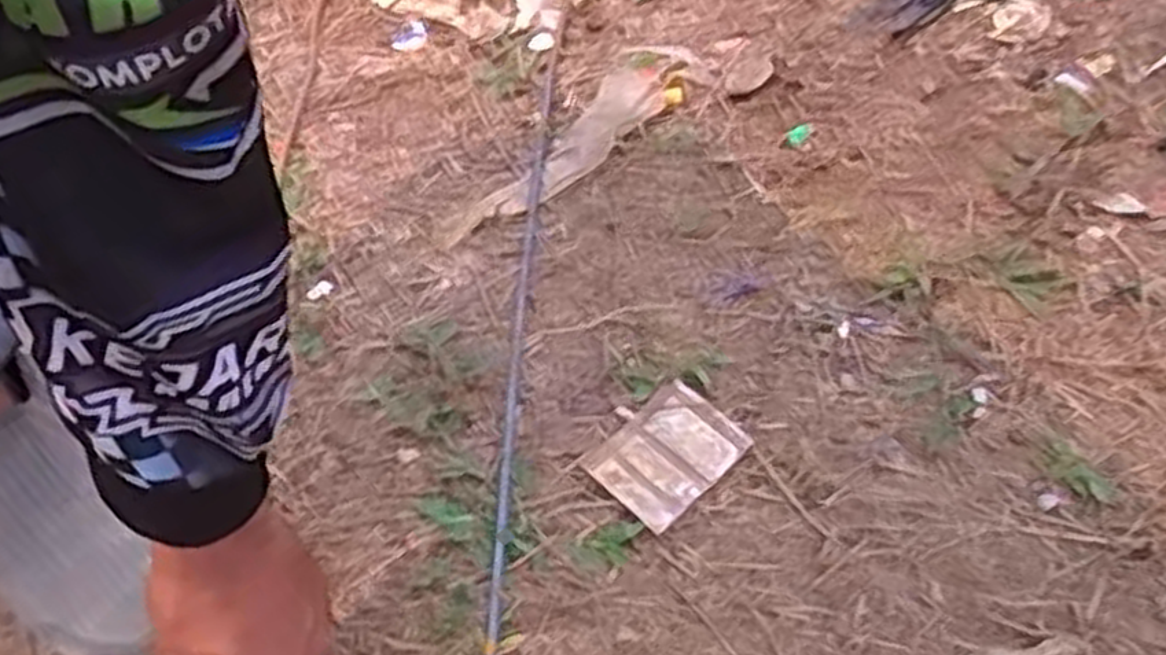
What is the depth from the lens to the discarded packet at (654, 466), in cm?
61.6
